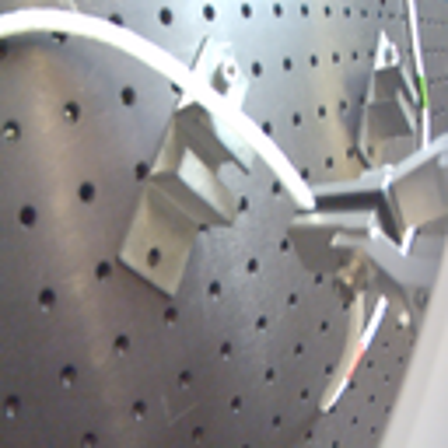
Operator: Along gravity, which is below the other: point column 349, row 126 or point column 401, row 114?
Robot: point column 349, row 126
